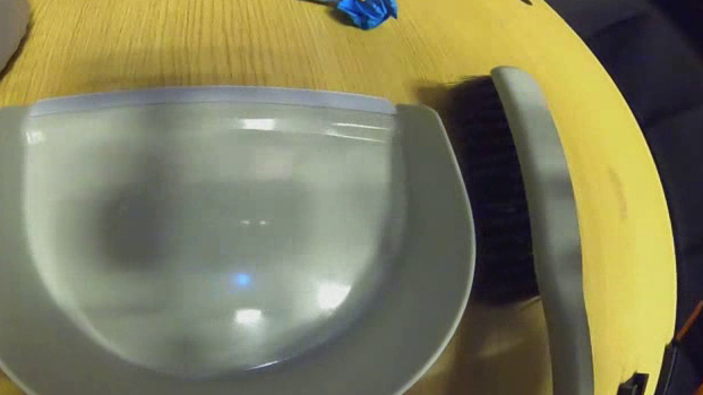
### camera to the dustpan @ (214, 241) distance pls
0.135 m.

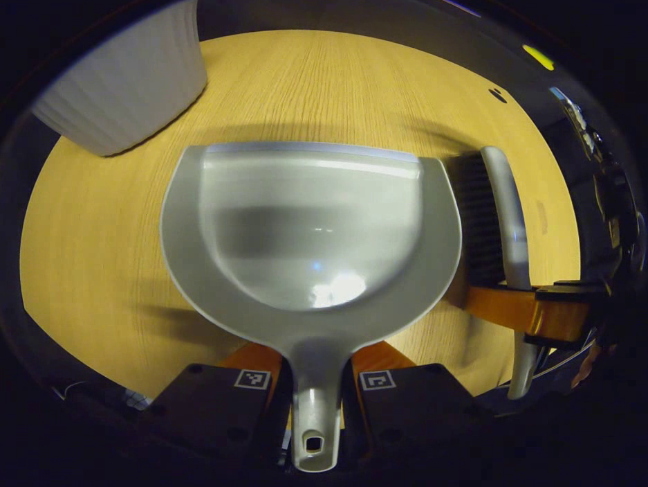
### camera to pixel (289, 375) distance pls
0.091 m.

